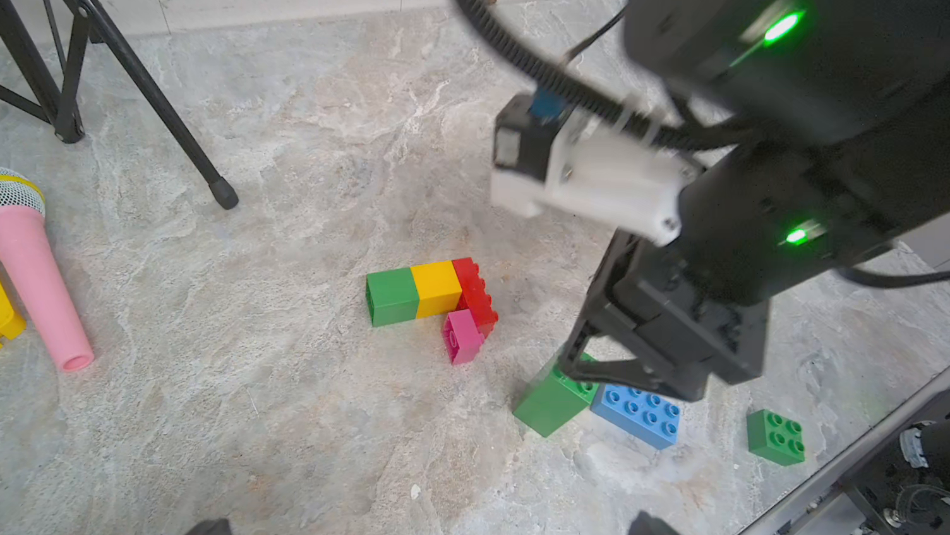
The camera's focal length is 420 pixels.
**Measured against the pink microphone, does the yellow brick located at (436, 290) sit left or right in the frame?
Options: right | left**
right

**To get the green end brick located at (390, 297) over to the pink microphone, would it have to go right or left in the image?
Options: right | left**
left

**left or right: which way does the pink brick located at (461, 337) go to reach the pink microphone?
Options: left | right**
left

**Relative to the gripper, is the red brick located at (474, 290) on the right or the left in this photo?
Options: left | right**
right

